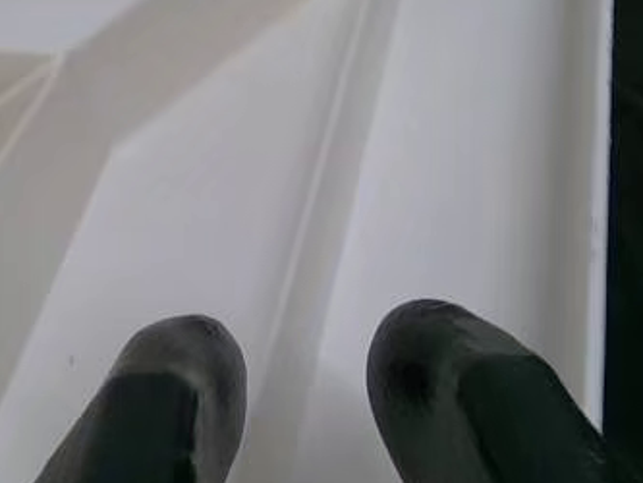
point (379,188) z distance from camera - 16 centimeters.
viewer distance to point (62,300) - 16 centimeters.
d(point (435,238), point (62,300)) - 8 centimeters.
distance from camera to point (526,136) - 16 centimeters.
point (495,219) depth from viewpoint - 15 centimeters.
estimated depth of point (136,225) - 16 centimeters.
